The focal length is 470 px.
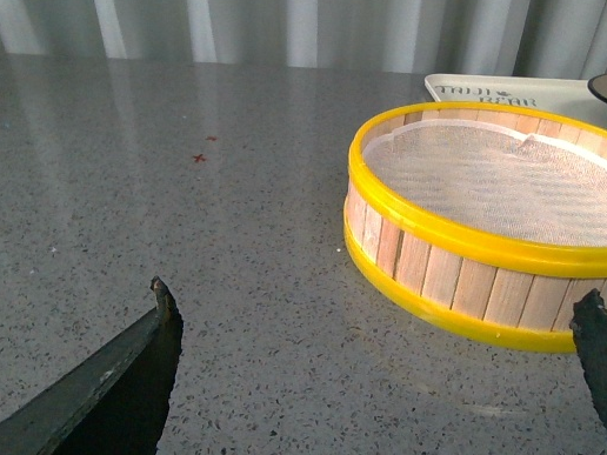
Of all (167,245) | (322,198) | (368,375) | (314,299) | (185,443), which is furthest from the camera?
(322,198)

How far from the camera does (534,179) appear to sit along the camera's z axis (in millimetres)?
364

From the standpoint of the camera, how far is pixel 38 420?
68mm

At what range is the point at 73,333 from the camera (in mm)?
261

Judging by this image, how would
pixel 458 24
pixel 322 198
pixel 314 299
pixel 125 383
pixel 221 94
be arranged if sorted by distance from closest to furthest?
pixel 125 383 < pixel 314 299 < pixel 322 198 < pixel 221 94 < pixel 458 24

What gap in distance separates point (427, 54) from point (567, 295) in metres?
0.56

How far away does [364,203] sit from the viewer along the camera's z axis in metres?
0.28

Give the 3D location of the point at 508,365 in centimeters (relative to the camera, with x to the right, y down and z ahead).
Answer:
(10.9, 7.3, 24.3)

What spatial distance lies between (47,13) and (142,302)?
656 millimetres

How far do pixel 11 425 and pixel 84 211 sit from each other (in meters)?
0.33

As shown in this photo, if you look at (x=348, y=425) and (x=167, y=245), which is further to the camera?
(x=167, y=245)

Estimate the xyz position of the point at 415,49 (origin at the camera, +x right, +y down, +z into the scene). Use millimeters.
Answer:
(170, -268, 693)

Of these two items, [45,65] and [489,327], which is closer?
[489,327]

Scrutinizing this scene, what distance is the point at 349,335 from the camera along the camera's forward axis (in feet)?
0.85

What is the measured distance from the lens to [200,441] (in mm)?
208

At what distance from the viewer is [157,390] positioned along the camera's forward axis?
8.9 cm

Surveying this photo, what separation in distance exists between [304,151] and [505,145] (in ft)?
0.62

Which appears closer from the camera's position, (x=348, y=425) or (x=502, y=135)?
(x=348, y=425)

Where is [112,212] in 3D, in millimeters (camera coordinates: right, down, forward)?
(-146, -12, 367)

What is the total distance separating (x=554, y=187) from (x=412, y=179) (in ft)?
0.37

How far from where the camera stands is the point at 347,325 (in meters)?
0.27

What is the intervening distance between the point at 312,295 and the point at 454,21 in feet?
1.91

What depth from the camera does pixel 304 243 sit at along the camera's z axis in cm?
33.4
